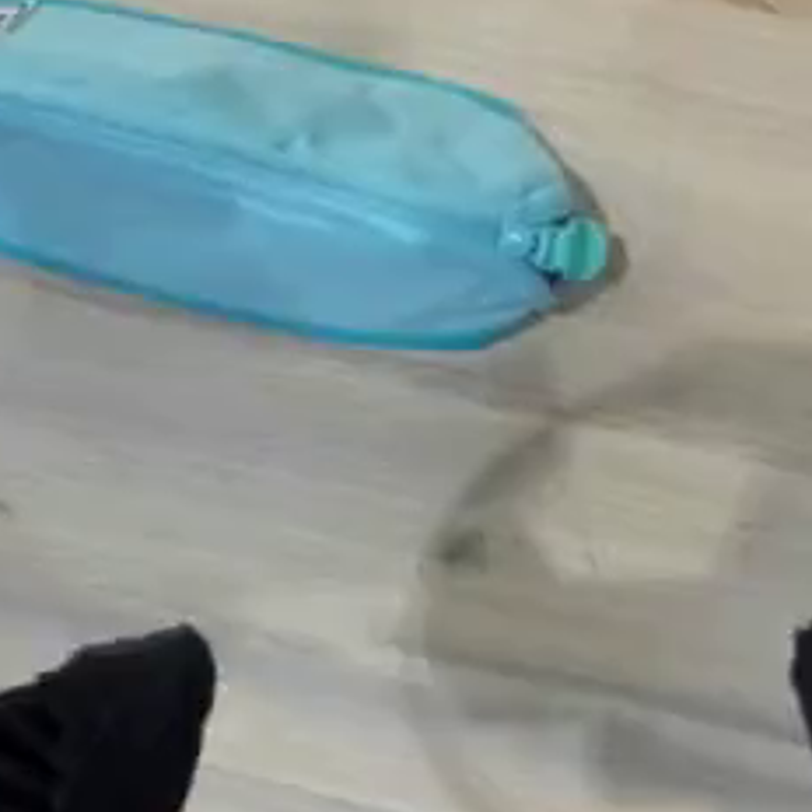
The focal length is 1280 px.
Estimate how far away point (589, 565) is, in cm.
42.5
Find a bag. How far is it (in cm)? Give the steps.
Pixel: (183, 197)
Edges: (140, 292), (202, 26)
Size in pixels = sqrt((202 - 140)**2 + (292 - 26)**2) = 273 px
True size ~ 7.9 cm
Distance = focal length * true size / size in pixels = 1280 * 7.9 / 273 = 37.0 cm
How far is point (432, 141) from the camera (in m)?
0.347
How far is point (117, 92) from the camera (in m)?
0.342
